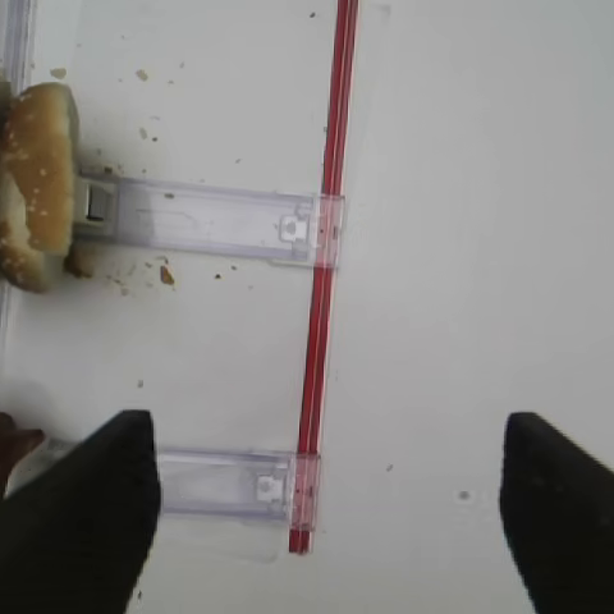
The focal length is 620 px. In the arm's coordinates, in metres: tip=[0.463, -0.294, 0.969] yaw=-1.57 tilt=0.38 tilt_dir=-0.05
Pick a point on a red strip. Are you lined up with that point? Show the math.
Red strip: at (320, 312)
Going straight down, the gripper lands at: (319, 352)
Error right in the picture ≈ 0.000 m
Error up in the picture ≈ 0.021 m
Picture right, in the arm's axes = (cos(yaw), sin(yaw)) = (cos(-1.57), sin(-1.57)) = (0.001, -1.000)
Picture up, in the arm's axes = (-sin(yaw), cos(yaw)) = (1.000, 0.001)
Move = error right * picture right + error up * picture up = 0.000 * (0.001, -1.000) + 0.021 * (1.000, 0.001) = (0.021, 0.000) m
Goal = tip + move = (0.463, -0.294) + (0.021, 0.000) = (0.484, -0.294) m
Distance to move = sqrt(0.021^2 + 0.000^2) = 0.021 m
Lined up (within 0.02 m)? 0.021 >= 0.02, so no
